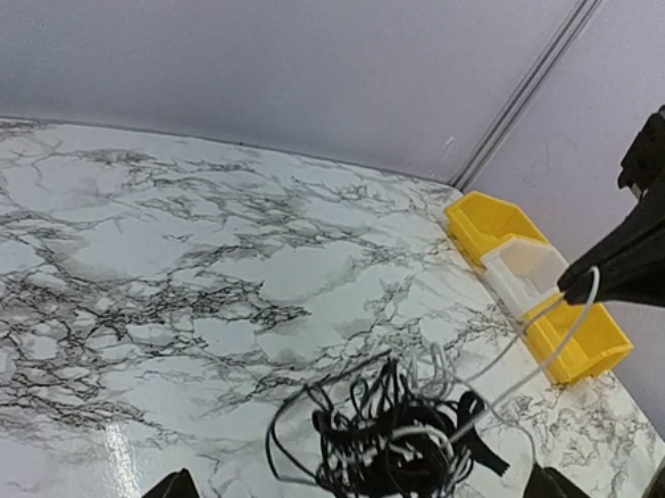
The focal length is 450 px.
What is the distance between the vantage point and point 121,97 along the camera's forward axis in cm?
53.5

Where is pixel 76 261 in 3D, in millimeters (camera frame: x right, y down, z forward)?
(-228, 9, 353)

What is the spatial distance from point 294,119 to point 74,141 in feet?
1.135

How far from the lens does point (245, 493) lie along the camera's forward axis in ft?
0.898

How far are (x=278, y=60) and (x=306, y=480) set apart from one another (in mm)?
542

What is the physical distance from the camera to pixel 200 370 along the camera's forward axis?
337 millimetres

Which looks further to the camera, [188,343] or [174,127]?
[174,127]

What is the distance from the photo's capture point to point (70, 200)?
403 mm

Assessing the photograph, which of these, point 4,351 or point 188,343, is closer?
point 4,351

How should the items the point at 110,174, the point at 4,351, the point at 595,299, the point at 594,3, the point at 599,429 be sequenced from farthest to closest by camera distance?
the point at 594,3 > the point at 599,429 > the point at 110,174 > the point at 4,351 > the point at 595,299

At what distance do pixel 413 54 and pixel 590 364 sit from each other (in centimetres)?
56.0

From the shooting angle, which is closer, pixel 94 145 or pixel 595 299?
pixel 595 299

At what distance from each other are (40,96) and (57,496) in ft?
1.583

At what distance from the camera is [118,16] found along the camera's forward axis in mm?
458

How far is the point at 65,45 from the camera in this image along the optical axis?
44.8 centimetres

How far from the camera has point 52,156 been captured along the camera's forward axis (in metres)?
0.436

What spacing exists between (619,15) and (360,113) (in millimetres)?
592

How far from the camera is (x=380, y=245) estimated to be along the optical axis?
0.615 metres

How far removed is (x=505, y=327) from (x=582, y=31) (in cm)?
66.8

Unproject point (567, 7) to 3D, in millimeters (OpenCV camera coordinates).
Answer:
(480, -511, 750)

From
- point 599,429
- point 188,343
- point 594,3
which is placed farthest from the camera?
point 594,3

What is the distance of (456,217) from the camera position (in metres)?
0.736

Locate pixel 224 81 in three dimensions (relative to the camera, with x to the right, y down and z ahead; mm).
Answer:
(-155, -238, 595)
